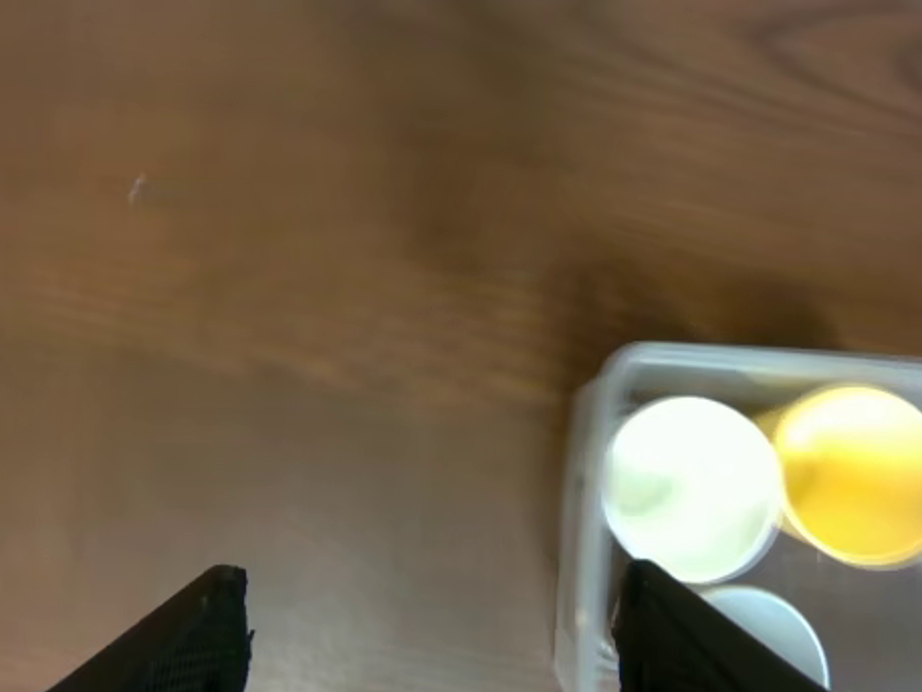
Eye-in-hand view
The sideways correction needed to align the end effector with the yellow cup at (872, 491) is 8.0in right.
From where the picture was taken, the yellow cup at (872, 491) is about 11.5in away.
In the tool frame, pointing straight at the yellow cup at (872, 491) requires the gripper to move down.
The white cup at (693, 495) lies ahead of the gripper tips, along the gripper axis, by 6.3in.
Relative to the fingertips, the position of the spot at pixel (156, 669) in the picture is lower.
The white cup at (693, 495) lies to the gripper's right.
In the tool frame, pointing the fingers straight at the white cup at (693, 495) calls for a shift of 4.7in right and 4.1in down.
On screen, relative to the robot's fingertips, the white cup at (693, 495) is higher.
